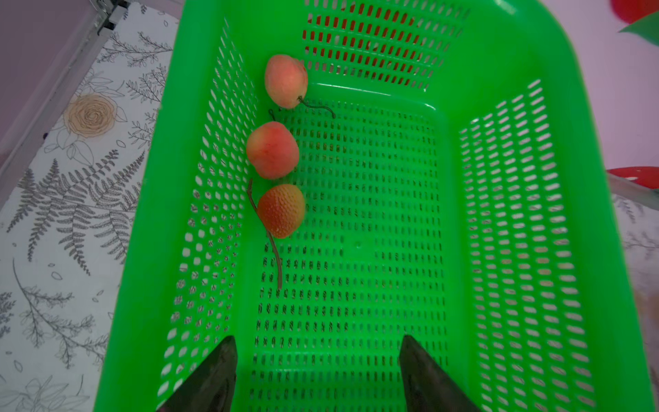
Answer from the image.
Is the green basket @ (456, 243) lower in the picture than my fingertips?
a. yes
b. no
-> b. no
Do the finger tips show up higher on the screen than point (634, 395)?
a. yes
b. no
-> a. yes
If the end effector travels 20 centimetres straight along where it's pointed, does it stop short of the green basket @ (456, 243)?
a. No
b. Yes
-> a. No
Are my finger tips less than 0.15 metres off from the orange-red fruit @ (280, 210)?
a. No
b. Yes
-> b. Yes
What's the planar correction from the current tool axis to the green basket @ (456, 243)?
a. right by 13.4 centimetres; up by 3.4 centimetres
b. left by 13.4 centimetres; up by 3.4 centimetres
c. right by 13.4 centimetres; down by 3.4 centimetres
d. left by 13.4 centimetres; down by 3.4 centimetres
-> c. right by 13.4 centimetres; down by 3.4 centimetres
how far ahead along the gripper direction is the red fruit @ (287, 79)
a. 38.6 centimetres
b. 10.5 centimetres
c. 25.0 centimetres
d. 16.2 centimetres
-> d. 16.2 centimetres
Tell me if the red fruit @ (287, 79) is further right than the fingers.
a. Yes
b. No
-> b. No
